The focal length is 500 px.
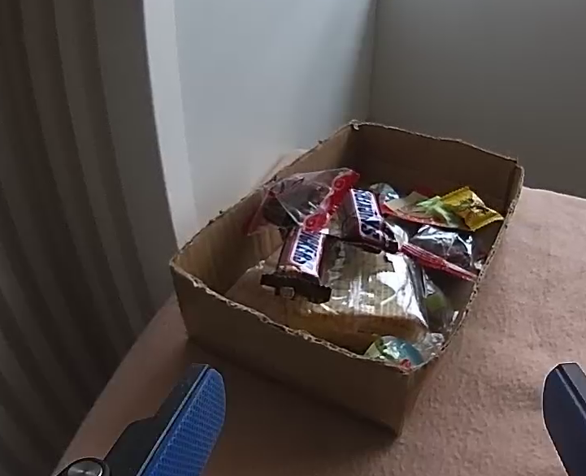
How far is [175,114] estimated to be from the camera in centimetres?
33.2

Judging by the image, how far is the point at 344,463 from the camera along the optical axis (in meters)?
0.248

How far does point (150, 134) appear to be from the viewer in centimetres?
31.4

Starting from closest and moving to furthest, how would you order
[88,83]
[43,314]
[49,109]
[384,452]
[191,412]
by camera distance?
[191,412]
[384,452]
[88,83]
[49,109]
[43,314]

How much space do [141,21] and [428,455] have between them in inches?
11.69

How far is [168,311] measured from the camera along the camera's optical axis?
1.170ft

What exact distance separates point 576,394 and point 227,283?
28.6 cm

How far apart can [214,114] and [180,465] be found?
338mm

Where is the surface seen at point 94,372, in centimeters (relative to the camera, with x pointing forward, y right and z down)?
(48.6, -21.4, 13.9)

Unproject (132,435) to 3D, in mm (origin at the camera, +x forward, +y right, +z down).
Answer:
(90, -33, 38)

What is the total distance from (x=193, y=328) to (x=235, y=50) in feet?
0.758

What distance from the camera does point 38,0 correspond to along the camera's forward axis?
290 mm

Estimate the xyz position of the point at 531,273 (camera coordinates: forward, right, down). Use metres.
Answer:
(0.367, 0.189, 0.029)

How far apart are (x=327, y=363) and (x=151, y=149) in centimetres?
18.1

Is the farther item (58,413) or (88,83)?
(58,413)

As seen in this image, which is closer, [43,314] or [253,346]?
[253,346]

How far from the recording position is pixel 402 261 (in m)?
0.324

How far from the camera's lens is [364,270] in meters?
0.314

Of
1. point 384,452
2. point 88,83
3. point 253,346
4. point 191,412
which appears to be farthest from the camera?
point 88,83

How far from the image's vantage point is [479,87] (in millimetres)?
838

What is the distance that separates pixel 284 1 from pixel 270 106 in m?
0.111

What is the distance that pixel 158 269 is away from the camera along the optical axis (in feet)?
1.268

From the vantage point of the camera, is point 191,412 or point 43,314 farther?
point 43,314
